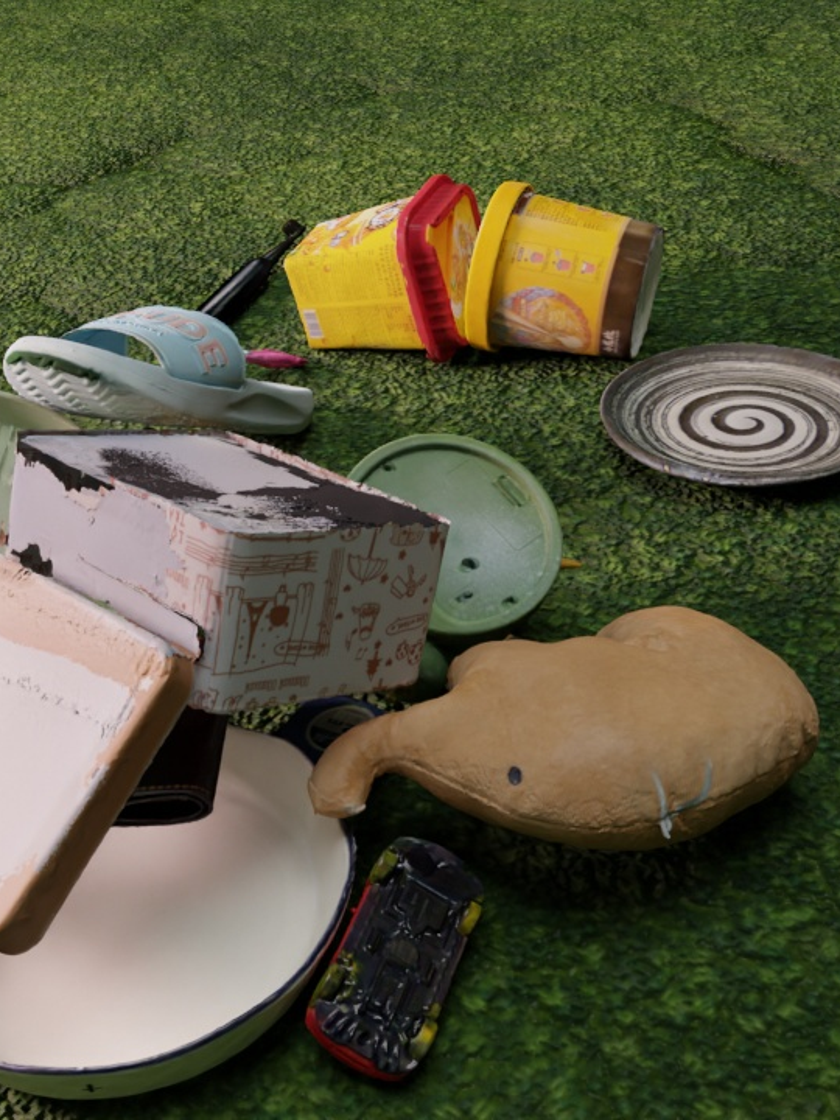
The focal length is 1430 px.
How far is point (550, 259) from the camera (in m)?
0.943
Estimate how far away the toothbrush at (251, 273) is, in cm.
117.5
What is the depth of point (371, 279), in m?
0.993
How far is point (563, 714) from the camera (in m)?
0.578
